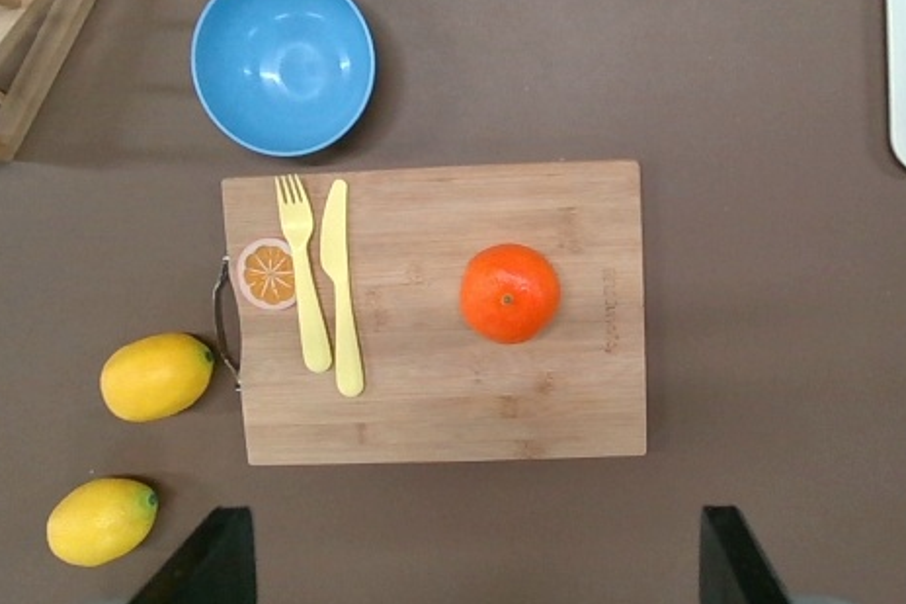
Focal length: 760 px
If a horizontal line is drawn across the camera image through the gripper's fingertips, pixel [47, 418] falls above it.
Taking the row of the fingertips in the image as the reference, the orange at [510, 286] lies above it.
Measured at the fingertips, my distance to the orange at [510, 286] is 14.8 inches.
